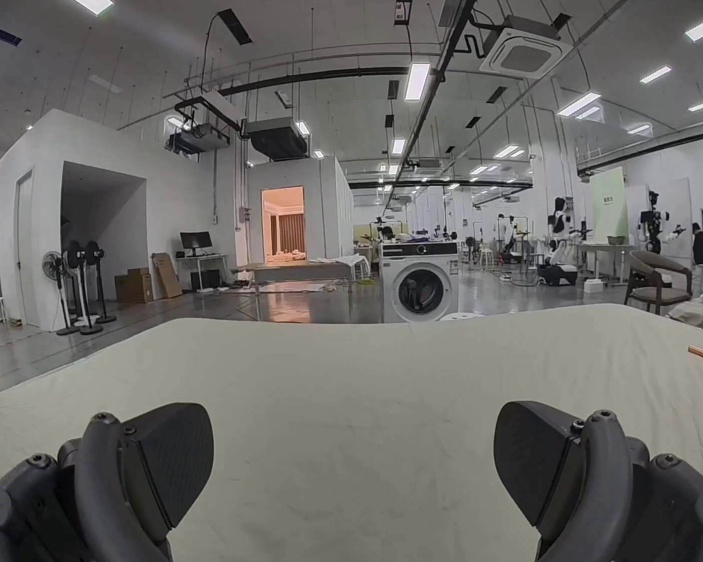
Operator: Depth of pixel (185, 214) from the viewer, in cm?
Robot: About 563.1 centimeters.
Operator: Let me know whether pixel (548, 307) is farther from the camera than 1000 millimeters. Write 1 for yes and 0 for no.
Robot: 1
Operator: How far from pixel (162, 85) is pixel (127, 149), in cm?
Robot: I'd say 300.4 centimeters.
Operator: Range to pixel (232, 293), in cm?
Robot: It's roughly 547.1 centimeters from the lens.
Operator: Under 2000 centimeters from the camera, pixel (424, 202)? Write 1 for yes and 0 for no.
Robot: 1
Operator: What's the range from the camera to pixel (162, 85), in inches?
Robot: The camera is 197.4 inches from pixel (162, 85).
